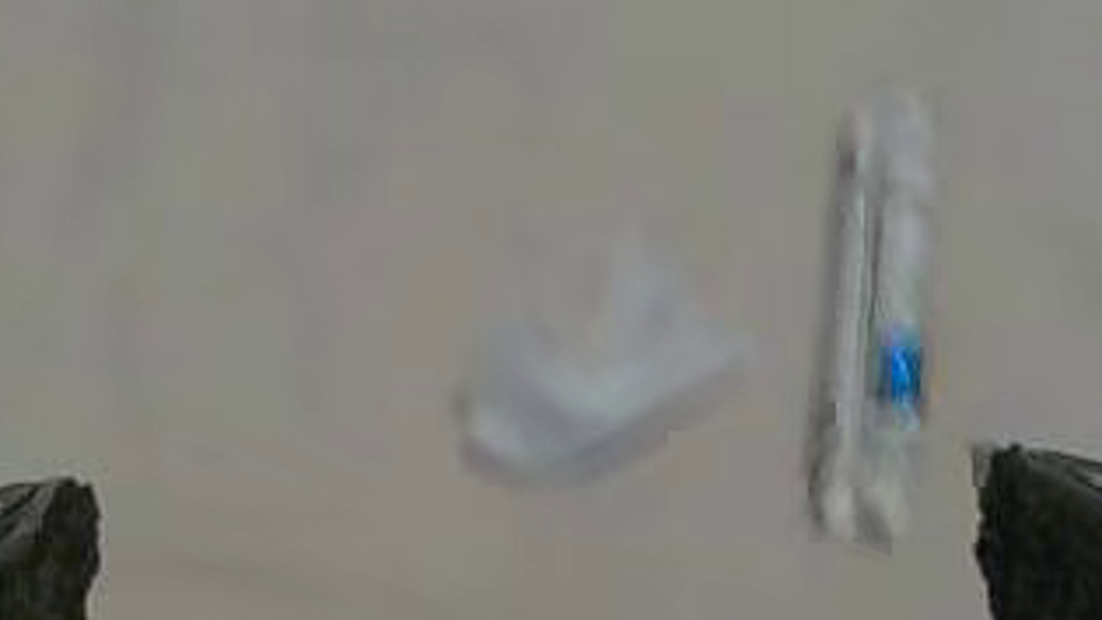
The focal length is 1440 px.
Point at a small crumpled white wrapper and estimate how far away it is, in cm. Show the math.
Pixel: (592, 376)
Opposite edges: (467, 453), (701, 306)
Apparent size = √((701 − 467)² + (453 − 306)²) = 276 px
True size ≈ 8.4 cm
Depth = focal length × true size ÷ apparent size = 1440 × 8.4 ÷ 276 = 43.8 cm
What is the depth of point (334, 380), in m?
0.454
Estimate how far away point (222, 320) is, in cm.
47.8
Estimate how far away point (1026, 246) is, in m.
0.417
